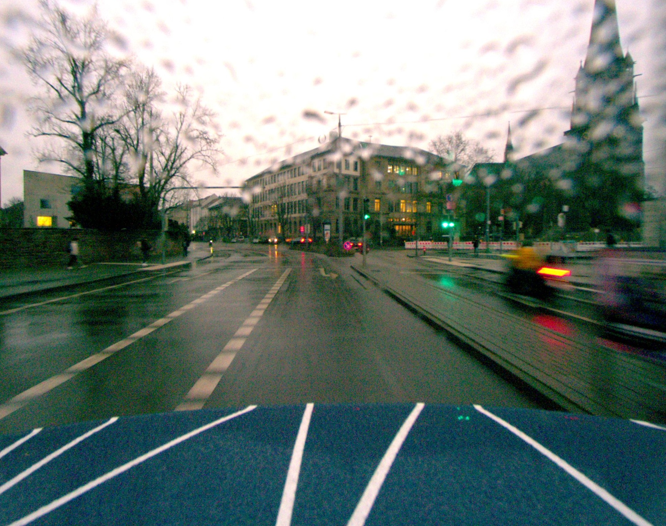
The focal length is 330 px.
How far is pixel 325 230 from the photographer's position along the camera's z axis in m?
60.1

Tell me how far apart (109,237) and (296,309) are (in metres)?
20.8

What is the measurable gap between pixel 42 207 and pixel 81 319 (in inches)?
3057

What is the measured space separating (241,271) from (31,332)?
35.9ft

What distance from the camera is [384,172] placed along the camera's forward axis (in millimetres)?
72293

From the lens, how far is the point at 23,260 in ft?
56.7

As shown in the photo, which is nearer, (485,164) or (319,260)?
(319,260)

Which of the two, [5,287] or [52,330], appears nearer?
[52,330]

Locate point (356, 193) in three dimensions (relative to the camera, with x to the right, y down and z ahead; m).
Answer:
(4.91, -15.30, 71.10)

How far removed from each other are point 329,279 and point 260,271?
4919mm

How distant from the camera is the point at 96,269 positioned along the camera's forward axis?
18.1 meters

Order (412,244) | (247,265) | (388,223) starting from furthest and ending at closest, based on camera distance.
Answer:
(388,223), (412,244), (247,265)

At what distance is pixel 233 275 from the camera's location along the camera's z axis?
1505cm

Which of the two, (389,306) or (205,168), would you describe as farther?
(205,168)

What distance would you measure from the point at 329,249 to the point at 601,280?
2809cm

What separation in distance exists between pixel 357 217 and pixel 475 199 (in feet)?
79.9

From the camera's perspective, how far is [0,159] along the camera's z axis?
4711 cm

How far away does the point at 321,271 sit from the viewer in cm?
1619

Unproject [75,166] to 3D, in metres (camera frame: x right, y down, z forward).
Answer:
(-21.76, -8.08, 25.59)

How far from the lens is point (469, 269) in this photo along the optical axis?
18.0 meters

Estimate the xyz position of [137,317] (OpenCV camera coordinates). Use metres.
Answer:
(-4.49, 1.23, 7.29)

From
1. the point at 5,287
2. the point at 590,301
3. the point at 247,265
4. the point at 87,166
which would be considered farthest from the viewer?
the point at 87,166

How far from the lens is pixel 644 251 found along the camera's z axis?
40.5 ft
